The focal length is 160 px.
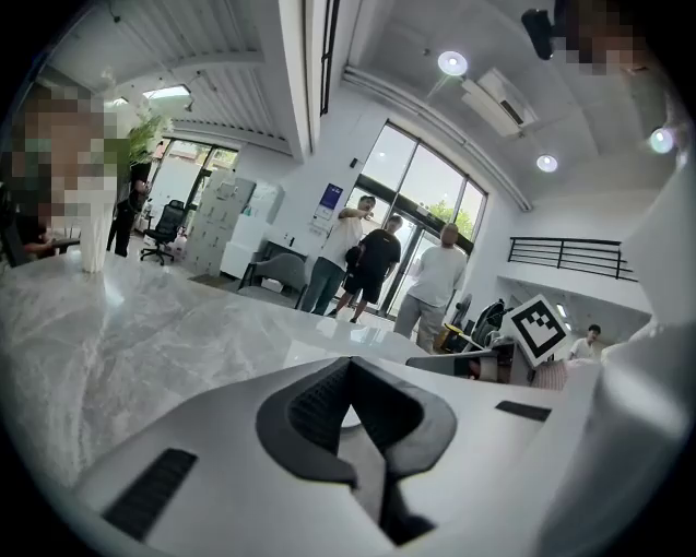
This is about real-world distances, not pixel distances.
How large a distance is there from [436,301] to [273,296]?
4.968 ft

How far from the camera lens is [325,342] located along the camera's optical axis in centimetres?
41.1

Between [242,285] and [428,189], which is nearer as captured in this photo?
[242,285]

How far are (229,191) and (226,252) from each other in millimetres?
1029

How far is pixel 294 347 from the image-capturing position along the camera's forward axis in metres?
0.336

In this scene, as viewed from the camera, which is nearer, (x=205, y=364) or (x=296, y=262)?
(x=205, y=364)

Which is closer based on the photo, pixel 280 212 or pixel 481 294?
pixel 280 212

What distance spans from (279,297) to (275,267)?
283mm

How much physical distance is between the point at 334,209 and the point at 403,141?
2528 mm

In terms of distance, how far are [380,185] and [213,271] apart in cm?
364.1

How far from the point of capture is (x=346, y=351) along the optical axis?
410 mm

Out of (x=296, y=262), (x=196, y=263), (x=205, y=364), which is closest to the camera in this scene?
(x=205, y=364)

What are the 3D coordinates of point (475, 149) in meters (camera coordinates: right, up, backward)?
(3.064, 3.114, -2.749)

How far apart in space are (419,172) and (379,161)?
3.277 ft

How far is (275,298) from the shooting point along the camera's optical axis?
130.3 centimetres

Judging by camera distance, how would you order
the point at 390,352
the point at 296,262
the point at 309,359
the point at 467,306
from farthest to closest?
1. the point at 467,306
2. the point at 296,262
3. the point at 390,352
4. the point at 309,359

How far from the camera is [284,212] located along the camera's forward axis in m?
2.804

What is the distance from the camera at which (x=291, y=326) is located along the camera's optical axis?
1.372 feet

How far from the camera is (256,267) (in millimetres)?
1287

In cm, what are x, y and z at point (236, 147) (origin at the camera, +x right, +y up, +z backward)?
(-233.7, 274.2, -253.1)

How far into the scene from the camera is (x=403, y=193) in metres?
3.361

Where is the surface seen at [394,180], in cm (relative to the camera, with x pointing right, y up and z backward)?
(104.3, 217.9, -328.8)

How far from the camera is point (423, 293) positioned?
5.235 ft
